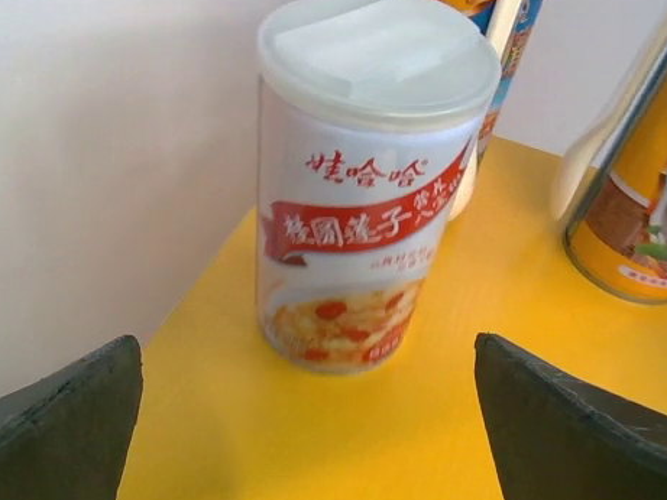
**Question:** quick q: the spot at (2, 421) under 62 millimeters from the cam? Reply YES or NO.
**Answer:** NO

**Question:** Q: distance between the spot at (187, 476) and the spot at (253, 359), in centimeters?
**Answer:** It comes to 5.2 centimeters.

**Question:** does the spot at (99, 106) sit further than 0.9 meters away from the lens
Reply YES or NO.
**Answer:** NO

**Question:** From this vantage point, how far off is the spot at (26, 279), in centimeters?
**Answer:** It's 45.7 centimeters away.

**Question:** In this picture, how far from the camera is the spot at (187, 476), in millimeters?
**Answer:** About 185 millimeters from the camera.

